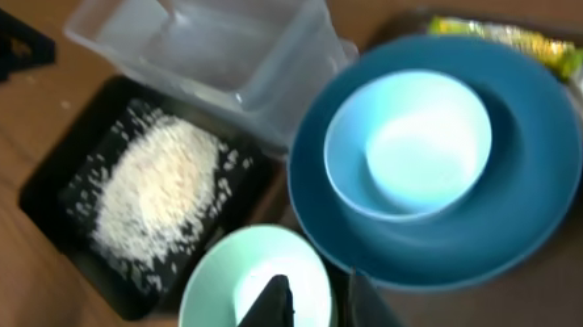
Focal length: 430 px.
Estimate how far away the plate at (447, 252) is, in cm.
29.1
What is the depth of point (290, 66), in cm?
34.5
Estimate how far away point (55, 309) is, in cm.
42.9
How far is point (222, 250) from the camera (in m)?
0.330
